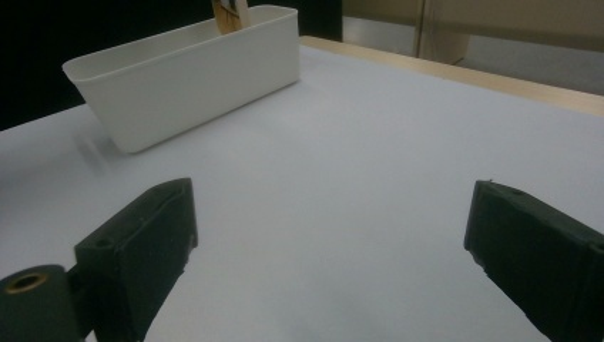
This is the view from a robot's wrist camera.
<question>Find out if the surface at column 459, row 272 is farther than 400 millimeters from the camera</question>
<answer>no</answer>
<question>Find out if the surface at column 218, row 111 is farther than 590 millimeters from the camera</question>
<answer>no</answer>
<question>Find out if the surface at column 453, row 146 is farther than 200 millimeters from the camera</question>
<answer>yes</answer>
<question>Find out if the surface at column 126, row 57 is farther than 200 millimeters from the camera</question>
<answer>yes</answer>
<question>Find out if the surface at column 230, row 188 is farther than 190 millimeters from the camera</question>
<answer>yes</answer>
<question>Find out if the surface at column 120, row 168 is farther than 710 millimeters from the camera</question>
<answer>no</answer>
